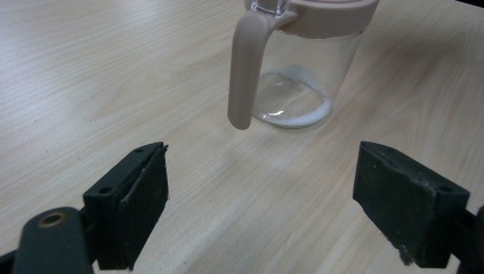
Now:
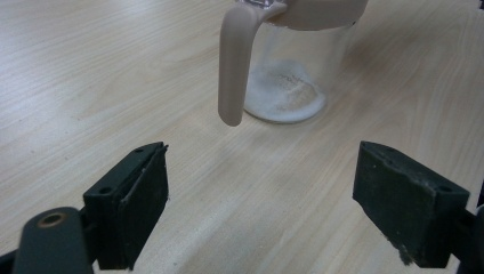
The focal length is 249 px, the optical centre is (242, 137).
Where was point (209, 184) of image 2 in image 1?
[218, 186]
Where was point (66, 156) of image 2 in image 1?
[79, 157]
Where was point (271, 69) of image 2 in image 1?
[279, 74]
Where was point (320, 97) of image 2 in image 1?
[326, 102]
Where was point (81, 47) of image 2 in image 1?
[93, 50]
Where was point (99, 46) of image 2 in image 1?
[111, 49]
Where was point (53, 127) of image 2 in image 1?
[66, 128]
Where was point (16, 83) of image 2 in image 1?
[31, 85]
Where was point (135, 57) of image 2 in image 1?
[145, 61]
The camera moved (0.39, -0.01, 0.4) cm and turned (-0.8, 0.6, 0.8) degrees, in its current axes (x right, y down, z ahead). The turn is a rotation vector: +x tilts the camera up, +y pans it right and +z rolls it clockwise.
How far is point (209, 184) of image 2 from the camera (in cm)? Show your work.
Same point in image 1: (218, 186)
Lens distortion: small
Corrected for the turn = (218, 186) rotated by (0.8, -0.6, -0.8) degrees = (216, 183)
Parallax in x = 216 − 209 = 7 px, too small to triangulate
Depth ≈ 15.7 cm
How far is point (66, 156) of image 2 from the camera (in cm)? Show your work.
Same point in image 1: (79, 157)
Lens distortion: small
Corrected for the turn = (79, 157) rotated by (0.8, -0.6, -0.8) degrees = (76, 156)
Parallax in x = 76 − 66 = 10 px
Pixels from centre = 76 − 242 = -166 px
Depth = (focal length × move right − pixels from centre × move ahead) / parallax = (249 × 0.39 − (-166) × 0.4) / 10 = (97.11 − (-66.4)) / 10 = 163.51 / 10 = 16.4 cm
